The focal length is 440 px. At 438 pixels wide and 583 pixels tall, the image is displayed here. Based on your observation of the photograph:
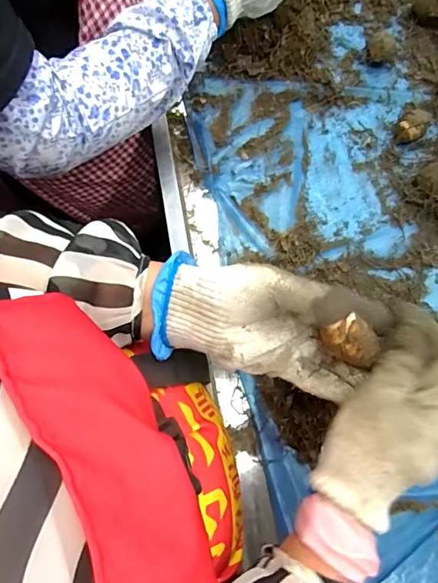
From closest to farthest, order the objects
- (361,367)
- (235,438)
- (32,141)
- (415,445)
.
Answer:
(415,445) < (361,367) < (32,141) < (235,438)

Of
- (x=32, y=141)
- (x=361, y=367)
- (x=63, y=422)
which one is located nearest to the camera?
(x=63, y=422)

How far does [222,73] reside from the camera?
21.81 inches

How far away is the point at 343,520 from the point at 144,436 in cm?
14.0

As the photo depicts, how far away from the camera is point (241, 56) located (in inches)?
21.44

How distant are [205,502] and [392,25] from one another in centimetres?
59.9

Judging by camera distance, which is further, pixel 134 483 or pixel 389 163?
pixel 389 163

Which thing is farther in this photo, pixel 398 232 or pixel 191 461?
pixel 398 232

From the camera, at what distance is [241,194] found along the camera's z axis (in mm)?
519

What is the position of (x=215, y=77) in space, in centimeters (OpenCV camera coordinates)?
(-0.3, -27.0, 55.2)

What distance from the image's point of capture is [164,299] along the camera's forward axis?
1.075 feet

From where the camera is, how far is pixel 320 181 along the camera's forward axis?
523mm

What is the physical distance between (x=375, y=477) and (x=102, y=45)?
40.8 cm

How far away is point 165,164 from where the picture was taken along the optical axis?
520 millimetres

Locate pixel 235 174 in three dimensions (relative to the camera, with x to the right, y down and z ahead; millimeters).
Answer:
(21, -141, 527)

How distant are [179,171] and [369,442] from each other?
0.379 meters

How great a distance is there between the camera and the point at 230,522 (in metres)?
0.345

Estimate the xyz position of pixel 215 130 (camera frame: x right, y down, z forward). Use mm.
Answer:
(-3, -198, 540)

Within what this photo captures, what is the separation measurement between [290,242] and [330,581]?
1.058 feet

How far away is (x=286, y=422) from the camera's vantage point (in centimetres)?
46.3

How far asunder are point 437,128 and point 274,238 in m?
0.250

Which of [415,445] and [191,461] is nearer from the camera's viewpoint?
[415,445]

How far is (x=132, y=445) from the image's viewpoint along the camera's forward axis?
0.223 metres
